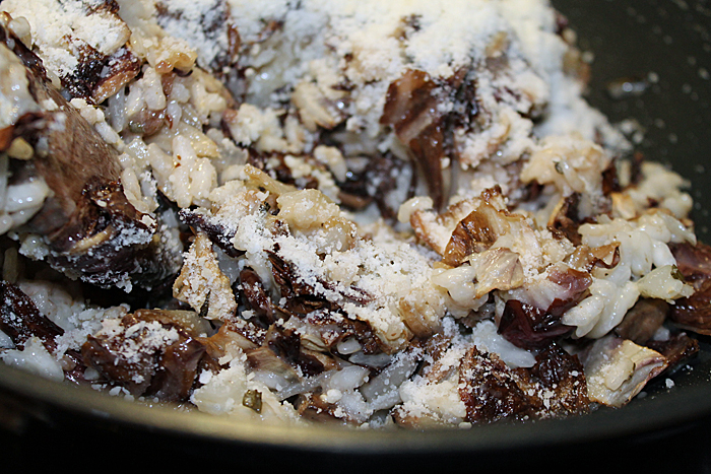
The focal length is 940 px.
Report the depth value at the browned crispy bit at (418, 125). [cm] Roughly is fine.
Along the camera's viewing axis, the browned crispy bit at (418, 125) is 18cm out.

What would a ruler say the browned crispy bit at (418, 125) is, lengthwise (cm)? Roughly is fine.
The maximum extent of the browned crispy bit at (418, 125) is roughly 3cm.

